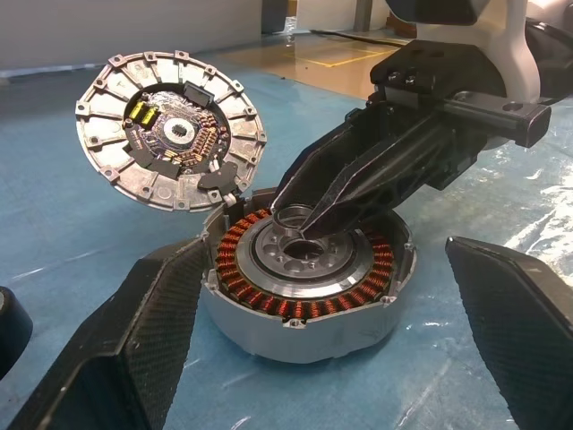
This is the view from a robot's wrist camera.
the lid near 170,130 breadth: 0.088 m
